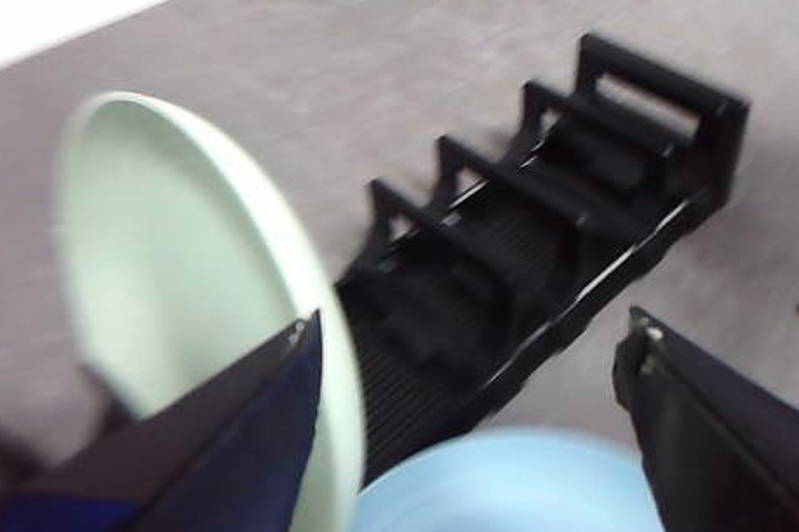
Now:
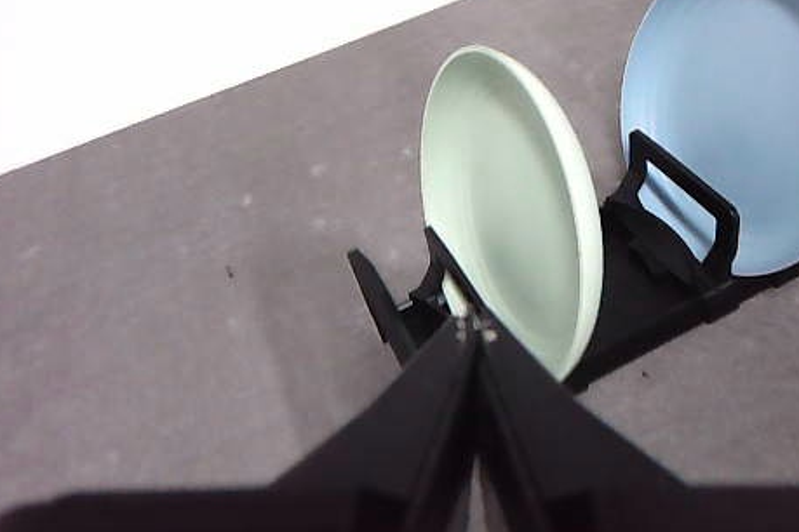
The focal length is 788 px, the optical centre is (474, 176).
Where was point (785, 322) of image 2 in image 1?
[578, 395]
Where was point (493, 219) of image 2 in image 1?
[192, 331]
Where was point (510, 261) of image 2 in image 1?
hidden
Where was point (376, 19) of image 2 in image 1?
[0, 51]
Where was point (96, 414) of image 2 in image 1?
out of view
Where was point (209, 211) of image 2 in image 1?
out of view
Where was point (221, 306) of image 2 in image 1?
out of view
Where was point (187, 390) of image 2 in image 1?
out of view
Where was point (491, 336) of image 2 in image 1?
on the gripper
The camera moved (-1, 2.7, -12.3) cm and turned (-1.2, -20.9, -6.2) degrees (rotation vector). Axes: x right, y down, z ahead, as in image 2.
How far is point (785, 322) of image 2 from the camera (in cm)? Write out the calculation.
In image 1: (578, 395)
Lens distortion: small
Without the rotation = (578, 395) rotated by (1.2, 20.9, 6.2) degrees = (870, 430)
Shift in y = 430 - 322 = 108 px
Pixels from centre = 430 - 176 = 254 px
Depth = (focal length * move down - pixels from centre * move ahead) / shift = (788 * 2.7 - 254 * (-12.3)) / 108 = (2127.6 - (-3124.2)) / 108 = 5251.8 / 108 = 48.6 cm
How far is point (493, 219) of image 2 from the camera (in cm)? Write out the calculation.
In image 1: (192, 331)
Lens distortion: small
Without the rotation = (192, 331) rotated by (1.2, 20.9, 6.2) degrees = (478, 291)
Shift in y = 291 - 219 = 72 px
Pixels from centre = 291 - 176 = 115 px
Depth = (focal length * move down - pixels from centre * move ahead) / shift = (788 * 2.7 - 115 * (-12.3)) / 72 = (2127.6 - (-1414.5)) / 72 = 3542.1 / 72 = 49.2 cm
